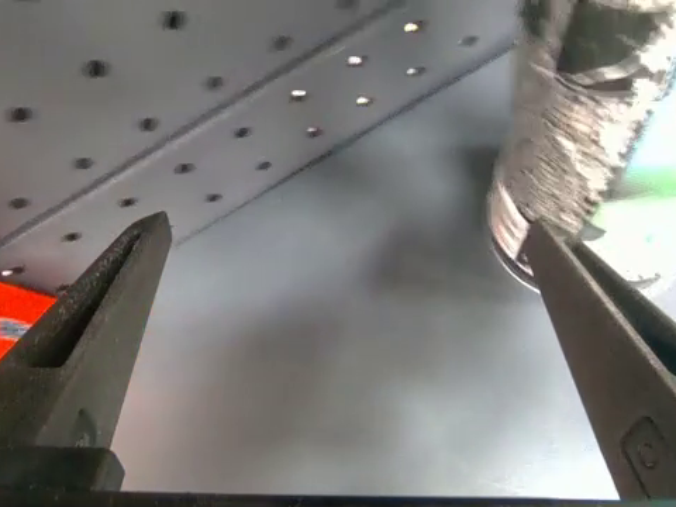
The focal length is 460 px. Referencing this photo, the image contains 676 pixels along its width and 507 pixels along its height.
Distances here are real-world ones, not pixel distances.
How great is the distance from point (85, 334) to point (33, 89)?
7.8cm

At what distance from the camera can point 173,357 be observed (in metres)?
0.179

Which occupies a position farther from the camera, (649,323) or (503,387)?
(503,387)

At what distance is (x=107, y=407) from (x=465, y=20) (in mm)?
180

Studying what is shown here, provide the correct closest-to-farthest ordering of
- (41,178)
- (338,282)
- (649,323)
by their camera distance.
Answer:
1. (649,323)
2. (41,178)
3. (338,282)

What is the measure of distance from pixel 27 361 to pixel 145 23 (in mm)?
91

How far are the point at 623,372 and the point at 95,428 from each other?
99 mm

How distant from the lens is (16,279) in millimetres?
170

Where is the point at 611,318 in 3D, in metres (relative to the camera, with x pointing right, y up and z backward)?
(0.053, -0.013, -0.092)

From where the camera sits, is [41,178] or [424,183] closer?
[41,178]

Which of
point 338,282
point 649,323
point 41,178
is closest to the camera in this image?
point 649,323

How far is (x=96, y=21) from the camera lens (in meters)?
0.113

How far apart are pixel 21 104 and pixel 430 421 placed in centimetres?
15.9

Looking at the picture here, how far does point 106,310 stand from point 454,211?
0.456ft

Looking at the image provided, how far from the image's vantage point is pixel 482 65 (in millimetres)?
210

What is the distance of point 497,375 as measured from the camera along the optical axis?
0.542 feet

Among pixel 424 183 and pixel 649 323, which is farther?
pixel 424 183

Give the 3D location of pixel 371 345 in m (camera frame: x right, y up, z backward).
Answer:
(0.012, -0.034, -0.173)

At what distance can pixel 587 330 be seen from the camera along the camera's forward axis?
0.100 metres

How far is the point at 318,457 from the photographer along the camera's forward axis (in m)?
0.160

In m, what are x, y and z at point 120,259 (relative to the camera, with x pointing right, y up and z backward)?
(-0.050, -0.001, -0.103)

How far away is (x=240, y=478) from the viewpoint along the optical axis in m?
0.160

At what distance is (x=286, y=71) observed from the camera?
158 millimetres
